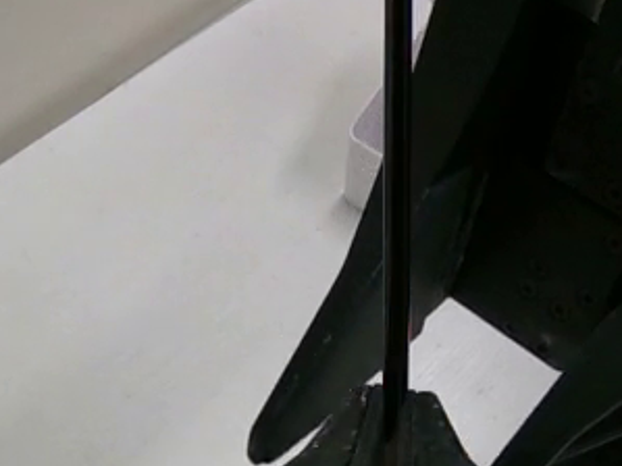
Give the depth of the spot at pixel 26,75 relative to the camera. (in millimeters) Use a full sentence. From the lens, the spot at pixel 26,75 is about 615 mm away.
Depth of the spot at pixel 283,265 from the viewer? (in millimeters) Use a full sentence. The spot at pixel 283,265 appears at a camera distance of 588 mm.
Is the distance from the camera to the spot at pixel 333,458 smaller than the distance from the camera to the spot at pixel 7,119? Yes.
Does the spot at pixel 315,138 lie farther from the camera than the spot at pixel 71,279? Yes.
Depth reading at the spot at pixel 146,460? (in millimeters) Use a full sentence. Relative to the camera, the spot at pixel 146,460 sits at a depth of 500 mm.
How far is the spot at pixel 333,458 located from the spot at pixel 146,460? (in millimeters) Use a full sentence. The Euclidean distance from the spot at pixel 333,458 to the spot at pixel 146,460 measures 424 mm.
